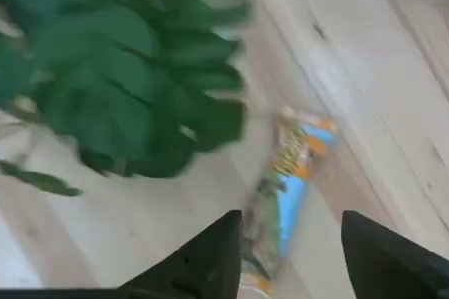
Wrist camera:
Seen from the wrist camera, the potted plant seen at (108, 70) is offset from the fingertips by 2.5in left.
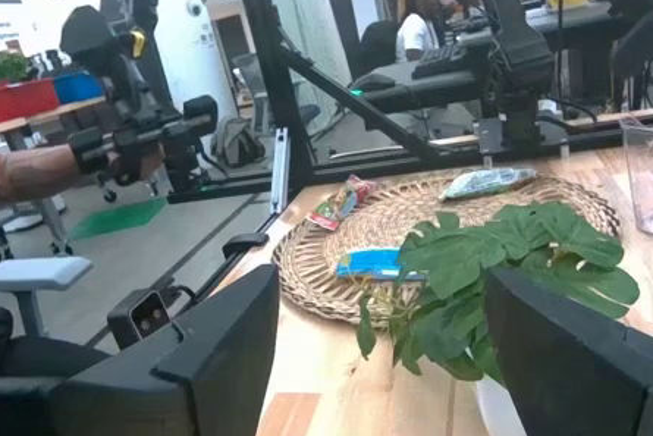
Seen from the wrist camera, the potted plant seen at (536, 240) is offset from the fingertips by 3.4in right.
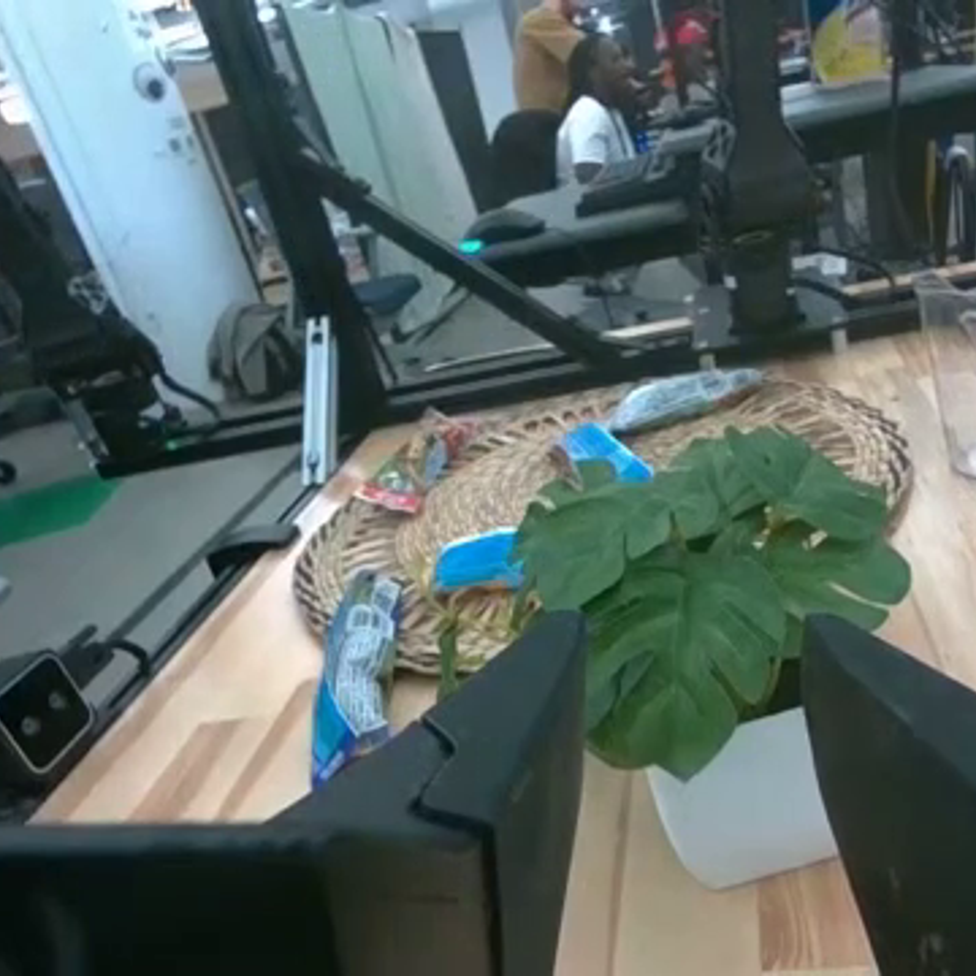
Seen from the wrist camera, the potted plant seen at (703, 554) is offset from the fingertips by 0.4in right.
